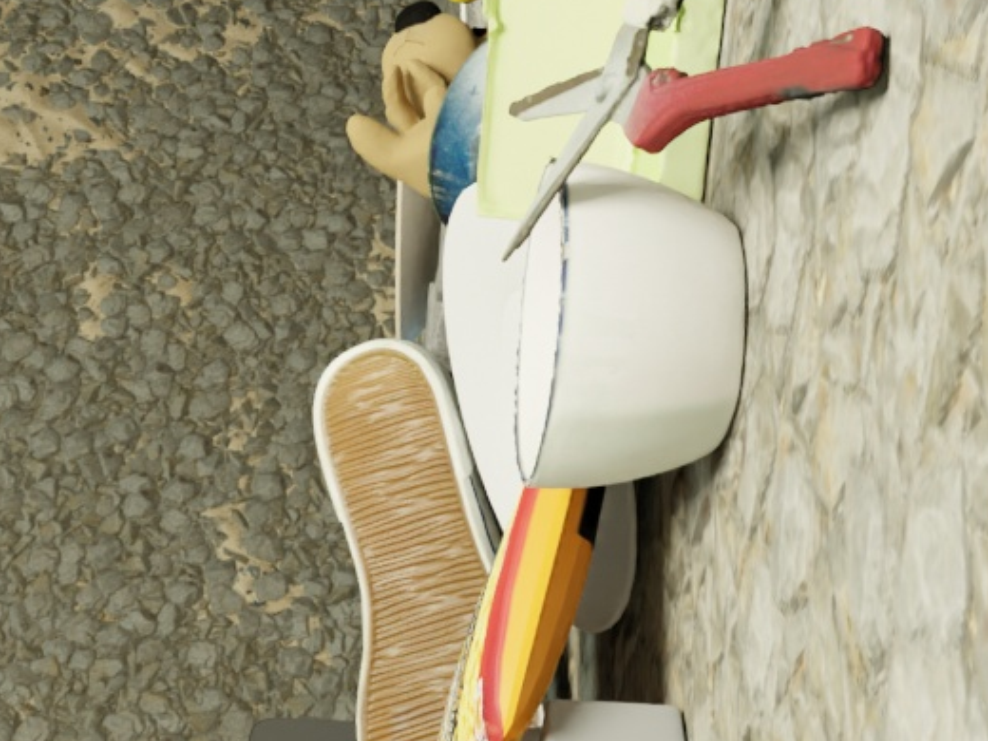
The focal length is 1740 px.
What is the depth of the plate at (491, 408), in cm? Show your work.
Edges: (445, 227), (615, 623)
Actual size ≈ 19.7 cm
Size in the image = sqrt((615 - 445)^2 + (623 - 227)^2) = 431 px
Distance = focal length * actual size / size in the image = 1740 * 19.7 / 431 = 79.5 cm
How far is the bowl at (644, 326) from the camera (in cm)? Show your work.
Edges: (609, 169), (609, 485)
Actual size ≈ 11.0 cm
Size in the image = 485 - 169 = 316 px
Distance = focal length * actual size / size in the image = 1740 * 11.0 / 316 = 60.6 cm
